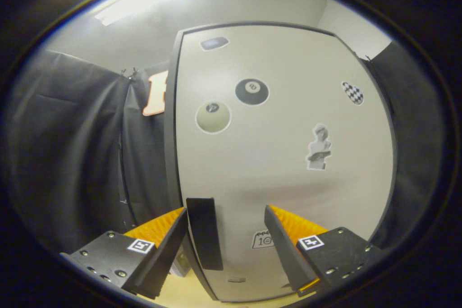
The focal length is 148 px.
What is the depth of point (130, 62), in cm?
57.4
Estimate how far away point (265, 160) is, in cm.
15.1
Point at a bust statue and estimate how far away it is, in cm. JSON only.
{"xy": [319, 147], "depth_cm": 15.0}
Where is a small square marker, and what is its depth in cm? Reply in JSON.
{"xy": [311, 242], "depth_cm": 6.5}
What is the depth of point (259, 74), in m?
0.151
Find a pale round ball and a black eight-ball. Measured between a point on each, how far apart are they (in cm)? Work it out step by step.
Pale round ball: pixel (213, 117), depth ≈ 15.2 cm
Black eight-ball: pixel (252, 91), depth ≈ 15.1 cm
Offset in the image plane ≈ 5.5 cm
Depth offset = 15.2 − 15.1 = 0.1 cm
Distance = √(offset in the image plane² + depth offset²) = √(5.5² + 0.1²) = 5.5 cm
